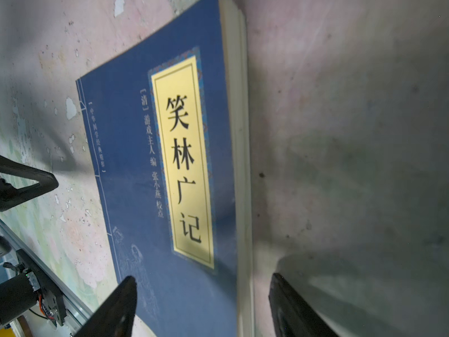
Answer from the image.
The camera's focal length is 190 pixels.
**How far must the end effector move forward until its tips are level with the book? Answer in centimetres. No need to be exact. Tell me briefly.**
Approx. 4cm.

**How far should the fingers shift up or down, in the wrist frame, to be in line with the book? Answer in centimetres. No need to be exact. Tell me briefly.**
Around 8cm up, I think.

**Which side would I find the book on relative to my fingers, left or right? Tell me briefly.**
Should be left.

